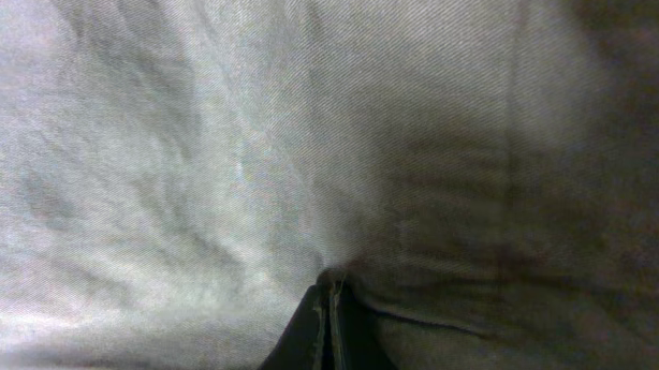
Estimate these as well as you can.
<question>Looking at this photo, what's the depth of the spot at pixel <52, 142>? (in centimetres)</question>
<answer>I'd say 11.1 cm.</answer>
<question>what is distance between the spot at pixel <595, 354> and the spot at pixel <550, 28>
(in centimetres)</question>
<answer>roughly 6.9 cm</answer>
<question>Depth comparison between the spot at pixel <545, 53> and the spot at pixel <40, 97>: which is farther?</question>
<answer>I'd go with the spot at pixel <40, 97>.</answer>
<question>Kindly provide the distance between the spot at pixel <343, 278> and the spot at pixel <52, 142>. (in centimetres)</question>
<answer>Just about 10.3 cm.</answer>
<question>What is the depth value of the spot at pixel <343, 278>? (in centimetres)</question>
<answer>I'd estimate 9.0 cm.</answer>
<question>What's the z-distance of the spot at pixel <550, 28> from the camera? (in centimetres)</question>
<answer>Estimated at 6.8 cm.</answer>
<question>Less than 5 cm from the camera: is that where the spot at pixel <453, 118> is? Answer yes or no.</question>
<answer>No</answer>
